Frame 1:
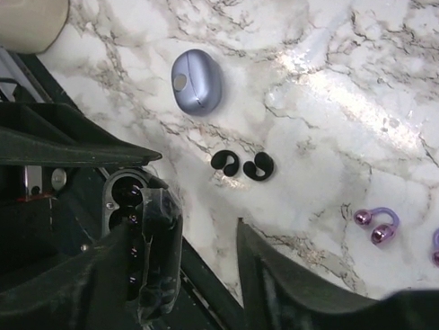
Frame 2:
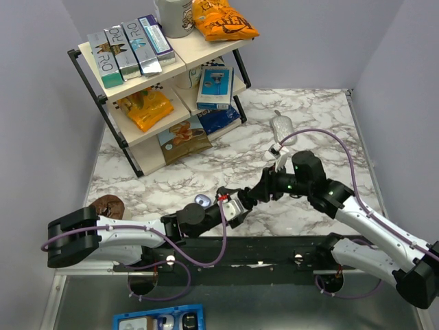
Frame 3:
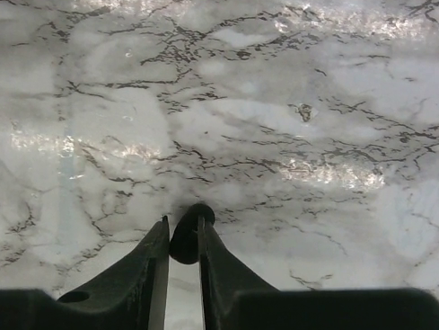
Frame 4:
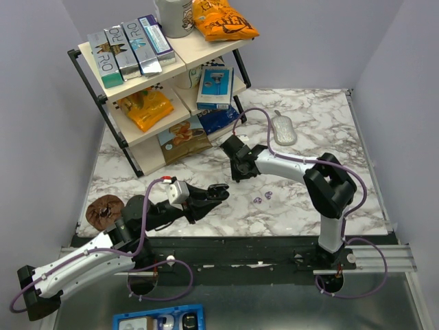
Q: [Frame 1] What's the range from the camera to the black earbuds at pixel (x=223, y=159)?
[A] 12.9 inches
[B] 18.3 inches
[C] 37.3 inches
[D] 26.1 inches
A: A
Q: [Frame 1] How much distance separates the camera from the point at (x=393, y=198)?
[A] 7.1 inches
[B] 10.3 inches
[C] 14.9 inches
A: B
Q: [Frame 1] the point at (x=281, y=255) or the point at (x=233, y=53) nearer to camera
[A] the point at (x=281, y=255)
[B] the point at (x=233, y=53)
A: A
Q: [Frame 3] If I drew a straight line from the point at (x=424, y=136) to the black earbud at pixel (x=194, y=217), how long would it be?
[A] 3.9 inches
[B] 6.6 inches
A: A
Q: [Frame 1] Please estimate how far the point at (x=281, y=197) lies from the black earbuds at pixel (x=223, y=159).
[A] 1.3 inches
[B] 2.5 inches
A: B
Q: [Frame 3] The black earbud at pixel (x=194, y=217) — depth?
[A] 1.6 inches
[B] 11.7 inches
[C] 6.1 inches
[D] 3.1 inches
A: C
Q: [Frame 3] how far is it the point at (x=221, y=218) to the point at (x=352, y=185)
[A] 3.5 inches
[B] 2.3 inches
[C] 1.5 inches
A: B
